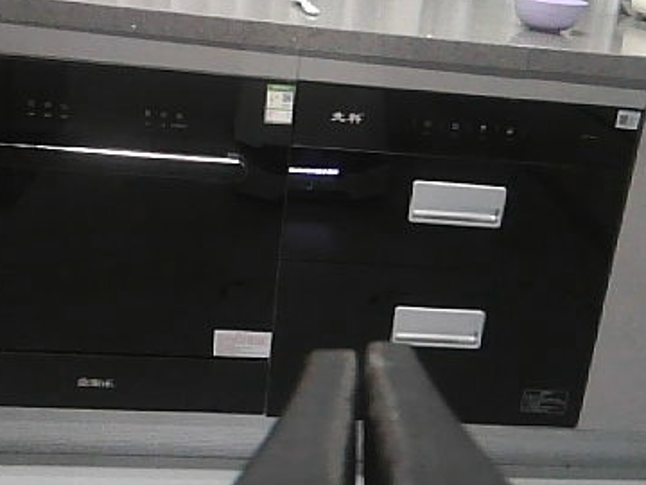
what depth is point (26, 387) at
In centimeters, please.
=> The camera is 155.3cm from point (26, 387).
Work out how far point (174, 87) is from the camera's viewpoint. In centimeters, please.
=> 137.2cm.
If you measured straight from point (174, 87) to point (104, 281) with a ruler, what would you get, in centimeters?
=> That's roughly 34.7cm.
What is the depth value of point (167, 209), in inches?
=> Maybe 56.9in.
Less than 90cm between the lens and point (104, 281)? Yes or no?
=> No.
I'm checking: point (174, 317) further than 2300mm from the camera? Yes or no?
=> No.
